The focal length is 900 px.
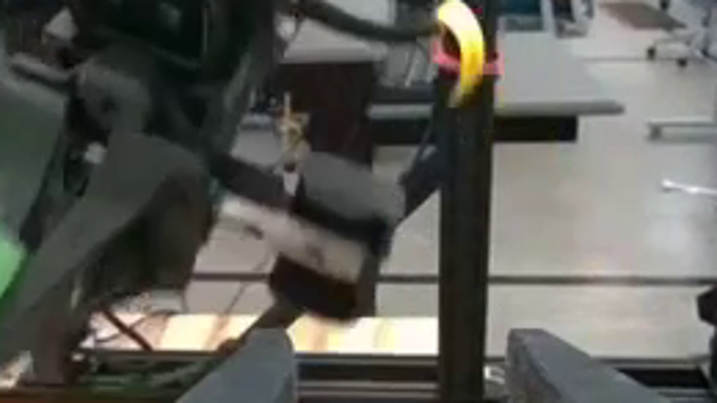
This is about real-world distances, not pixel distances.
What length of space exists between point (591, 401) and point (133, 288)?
0.657 feet

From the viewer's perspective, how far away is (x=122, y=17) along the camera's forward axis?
0.266 m

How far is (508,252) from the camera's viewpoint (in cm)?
301.5

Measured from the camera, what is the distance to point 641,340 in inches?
97.34

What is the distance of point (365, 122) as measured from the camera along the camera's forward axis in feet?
4.140

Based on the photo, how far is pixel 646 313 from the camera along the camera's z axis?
261.4 centimetres

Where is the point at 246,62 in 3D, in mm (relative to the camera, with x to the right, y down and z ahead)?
(-35, -43, 276)

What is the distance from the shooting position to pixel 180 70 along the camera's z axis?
27.1 centimetres

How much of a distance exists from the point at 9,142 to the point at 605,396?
217mm

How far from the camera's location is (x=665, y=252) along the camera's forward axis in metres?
2.997

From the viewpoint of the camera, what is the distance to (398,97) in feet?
4.114

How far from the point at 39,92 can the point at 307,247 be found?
3.72 inches

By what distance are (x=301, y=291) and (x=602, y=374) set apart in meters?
0.217

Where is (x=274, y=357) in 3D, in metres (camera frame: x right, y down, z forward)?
(-0.009, 0.016, 0.093)

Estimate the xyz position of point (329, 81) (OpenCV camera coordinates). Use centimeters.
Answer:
(-4.2, -16.6, 124.4)

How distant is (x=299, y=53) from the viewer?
4.075 ft
